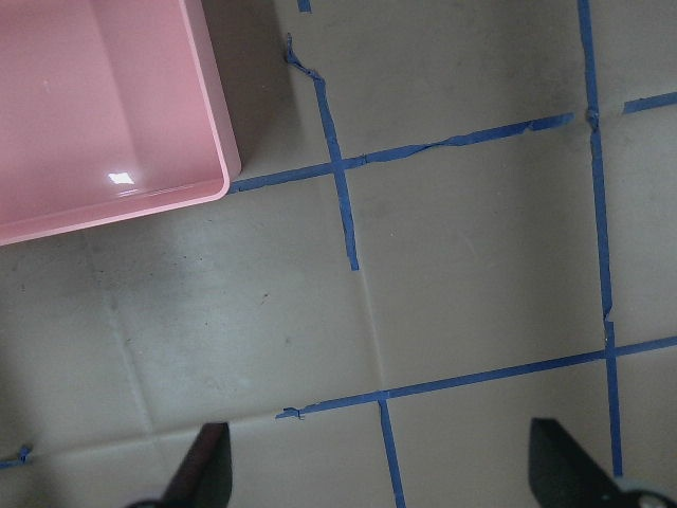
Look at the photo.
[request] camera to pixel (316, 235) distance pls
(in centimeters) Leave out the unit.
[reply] 47.1
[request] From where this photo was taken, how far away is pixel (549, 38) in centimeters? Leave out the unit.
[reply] 43.2
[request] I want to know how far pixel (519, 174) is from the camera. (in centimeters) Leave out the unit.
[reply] 46.0
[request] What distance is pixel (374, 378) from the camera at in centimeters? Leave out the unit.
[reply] 50.7
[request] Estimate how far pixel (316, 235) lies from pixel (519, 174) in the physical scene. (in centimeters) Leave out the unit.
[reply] 20.0
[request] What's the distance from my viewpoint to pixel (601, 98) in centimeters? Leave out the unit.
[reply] 44.4
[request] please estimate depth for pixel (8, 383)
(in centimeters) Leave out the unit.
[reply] 50.3
